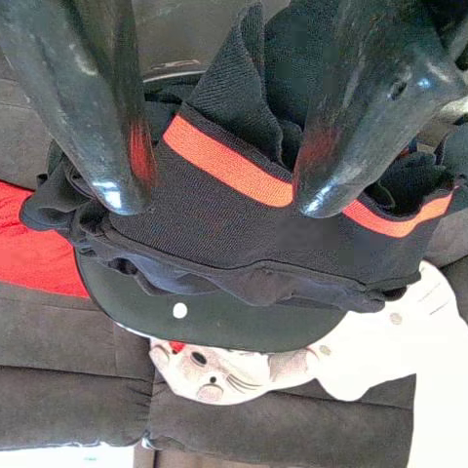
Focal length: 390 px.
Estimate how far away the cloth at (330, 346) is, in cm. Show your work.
True span ≈ 73.4 cm
Edges: (174, 391), (458, 311)
Apparent span = √((458 − 174)² + (391 − 311)²) = 295 px
Depth = focal length × true span / apparent span = 390 × 73.4 / 295 = 97.0 cm
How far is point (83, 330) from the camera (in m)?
1.032
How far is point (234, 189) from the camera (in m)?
0.178
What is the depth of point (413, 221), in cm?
22.1
